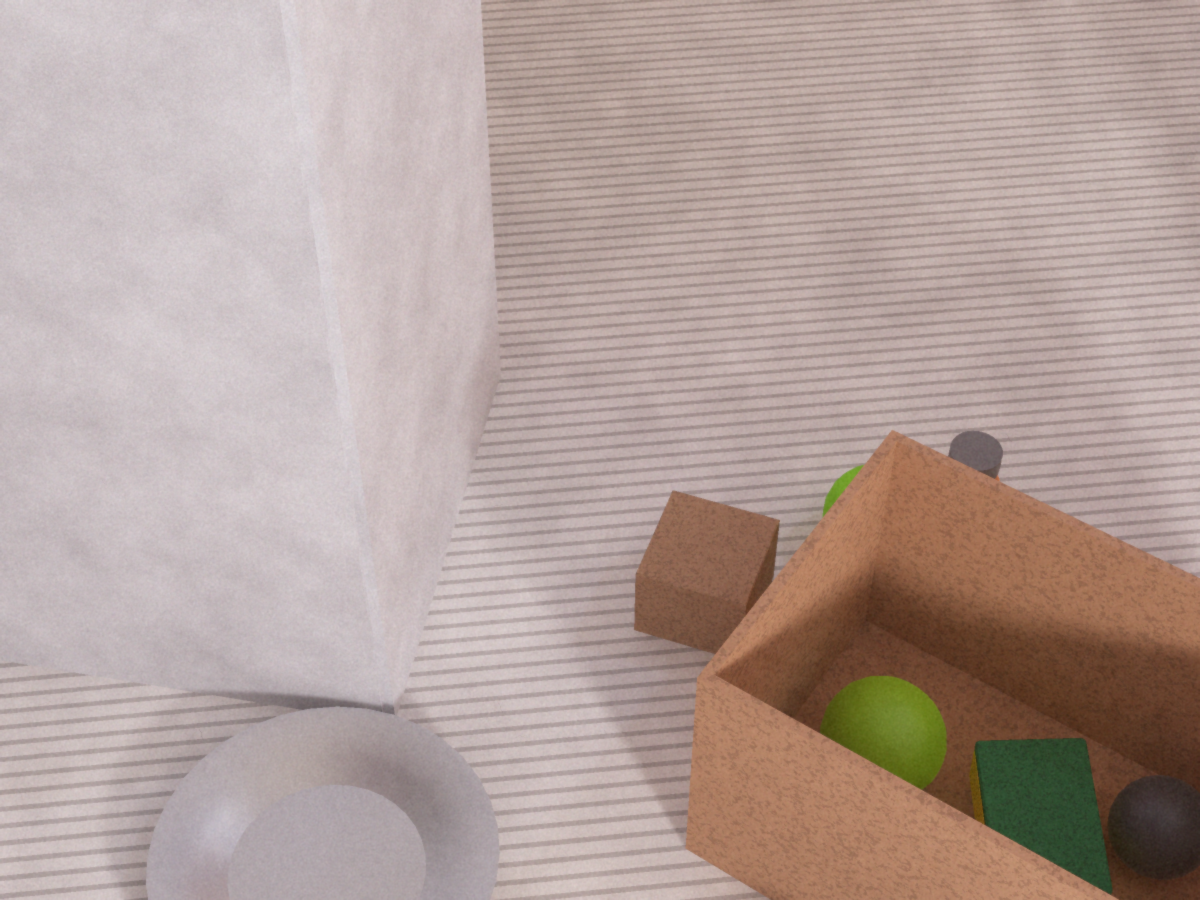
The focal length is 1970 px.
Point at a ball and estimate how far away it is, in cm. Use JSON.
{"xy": [1157, 827], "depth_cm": 105.8}
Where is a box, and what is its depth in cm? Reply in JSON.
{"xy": [703, 571], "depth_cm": 116.6}
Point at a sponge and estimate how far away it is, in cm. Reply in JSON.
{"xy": [1043, 801], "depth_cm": 107.5}
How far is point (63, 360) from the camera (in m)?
0.967
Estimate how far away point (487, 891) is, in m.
1.069
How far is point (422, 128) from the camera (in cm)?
102.0
